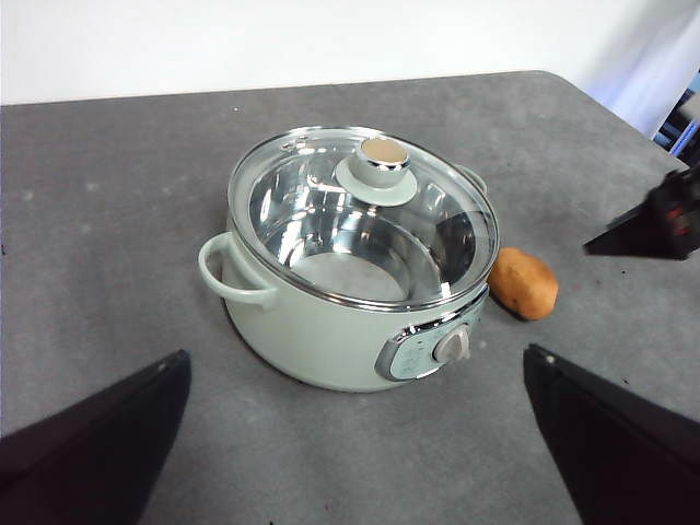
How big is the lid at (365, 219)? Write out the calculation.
Actual size ≈ 23.3 cm
Edges: (234, 170), (490, 267)
Size in the image = √((490 - 234)² + (267 - 170)²) = 274 px
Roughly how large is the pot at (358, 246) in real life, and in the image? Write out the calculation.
Actual size ≈ 21.4 cm
Edges: (228, 218), (482, 303)
Size in the image = √((482 - 228)² + (303 - 218)²) = 268 px
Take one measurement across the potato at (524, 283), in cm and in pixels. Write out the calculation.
Actual size ≈ 6.5 cm
Edges: (512, 310), (536, 258)
Size in the image = √((536 - 512)² + (310 - 258)²) = 57 px
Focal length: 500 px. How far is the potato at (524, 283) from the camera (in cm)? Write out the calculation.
Depth = focal length × actual size / size in the image = 500 × 6.5 / 57 = 57.0 cm
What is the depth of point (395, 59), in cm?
93.3
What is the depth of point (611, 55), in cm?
122.0
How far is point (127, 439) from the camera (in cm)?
10.1
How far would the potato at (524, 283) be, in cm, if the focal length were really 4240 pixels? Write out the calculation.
Depth = focal length × actual size / size in the image = 4240 × 6.5 / 57 = 483.5 cm
